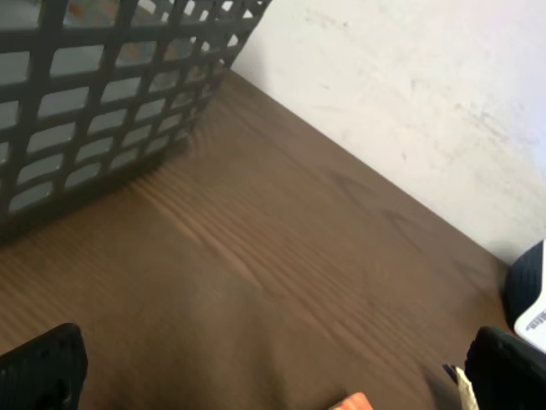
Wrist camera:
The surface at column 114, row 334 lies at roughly 239 millimetres from the camera.
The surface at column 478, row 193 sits 571 millimetres from the camera.
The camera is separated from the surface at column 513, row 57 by 492 millimetres.
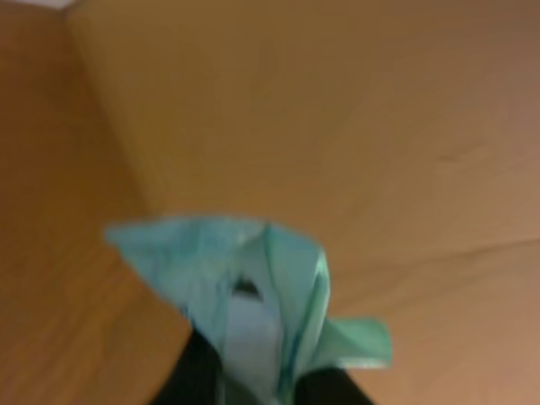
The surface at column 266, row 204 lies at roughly 406 millimetres from the camera.
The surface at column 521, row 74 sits 322 millimetres from the camera.
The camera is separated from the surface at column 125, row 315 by 369 millimetres.
